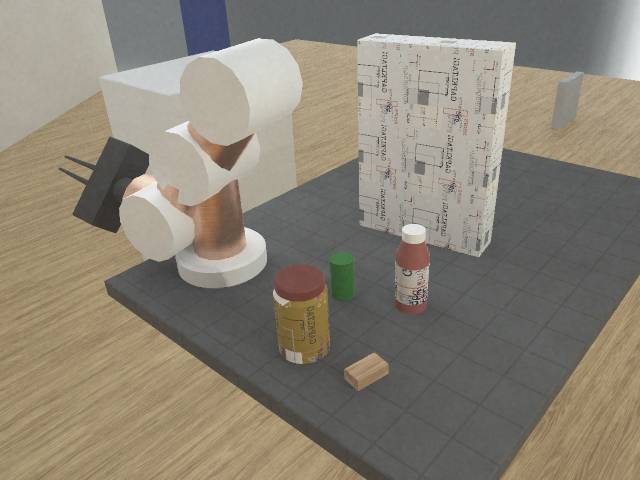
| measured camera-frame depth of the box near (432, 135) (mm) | 815 |
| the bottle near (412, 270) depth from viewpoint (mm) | 712 |
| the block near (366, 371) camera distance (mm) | 633 |
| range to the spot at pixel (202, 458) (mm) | 1455 |
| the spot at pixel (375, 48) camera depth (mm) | 804 |
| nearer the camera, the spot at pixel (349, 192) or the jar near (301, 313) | jar near (301, 313) |
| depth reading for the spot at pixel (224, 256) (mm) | 827 |
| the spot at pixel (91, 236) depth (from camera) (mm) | 2556 |
